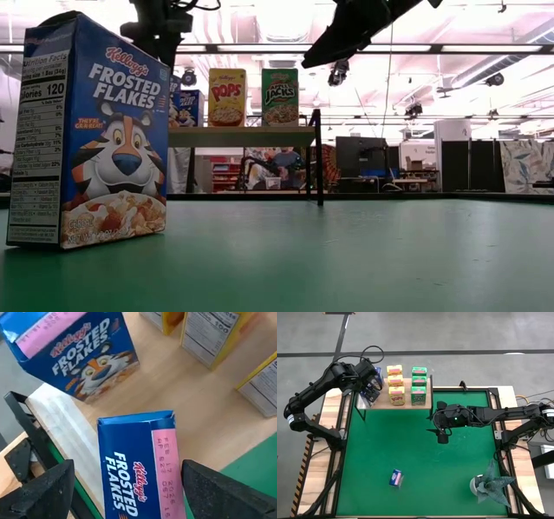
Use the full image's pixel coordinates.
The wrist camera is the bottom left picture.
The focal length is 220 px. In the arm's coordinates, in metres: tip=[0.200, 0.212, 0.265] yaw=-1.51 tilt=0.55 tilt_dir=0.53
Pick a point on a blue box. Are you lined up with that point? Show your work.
Blue box: at (142, 476)
Spot straight below the gripper: (128, 469)
Error right in the image ≈ 0.007 m
Error up in the image ≈ -0.003 m
Image right, in the arm's axes = (cos(yaw), sin(yaw)) = (cos(-1.51), sin(-1.51)) = (0.061, -0.998)
Image up, in the arm's axes = (-sin(yaw), cos(yaw)) = (0.998, 0.061)
Move = error right × image right + error up × image up = 0.007 × (0.061, -0.998) + (-0.003) × (0.998, 0.061) = (-0.003, -0.007) m
Goal = tip + move = (0.200, 0.212) + (-0.003, -0.007) = (0.197, 0.205) m
Length of the move = √((-0.003)² + (-0.007)²) = 0.008 m
Lined up (within 0.02 m)? 0.008 < 0.02, so yes
